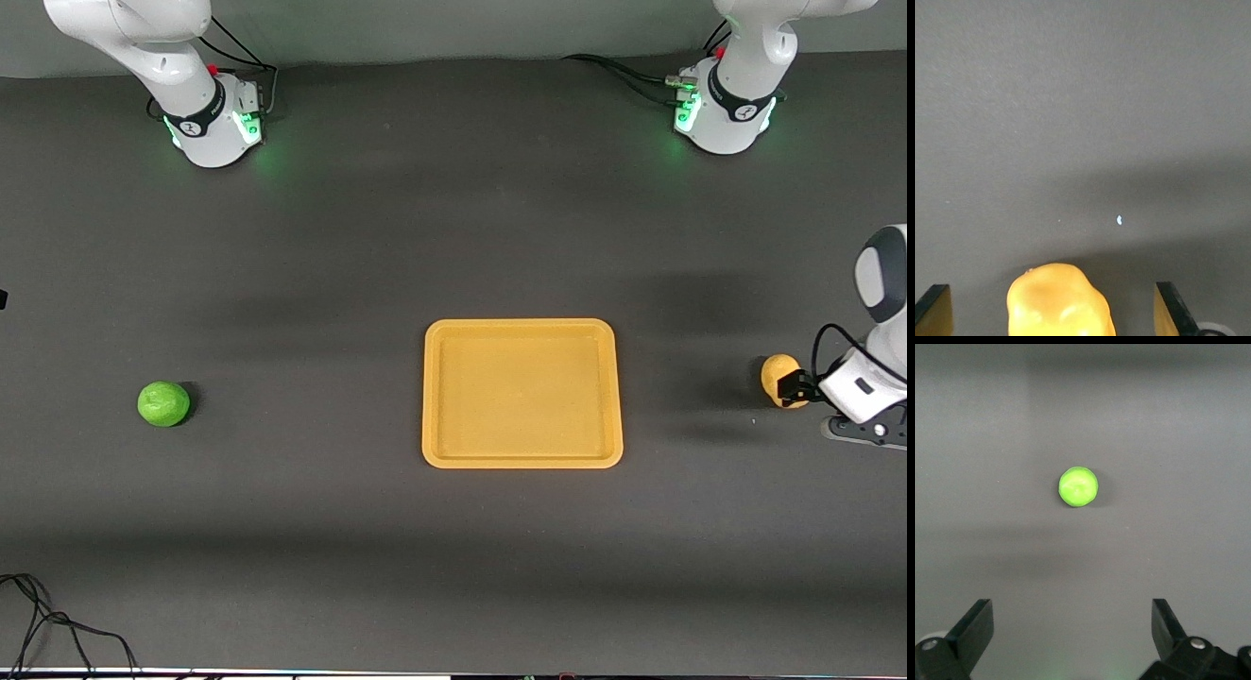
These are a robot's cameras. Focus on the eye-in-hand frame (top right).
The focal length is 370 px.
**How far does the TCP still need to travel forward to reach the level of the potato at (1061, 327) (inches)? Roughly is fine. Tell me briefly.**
Around 2 inches to go.

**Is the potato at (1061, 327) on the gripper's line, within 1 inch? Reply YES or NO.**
NO

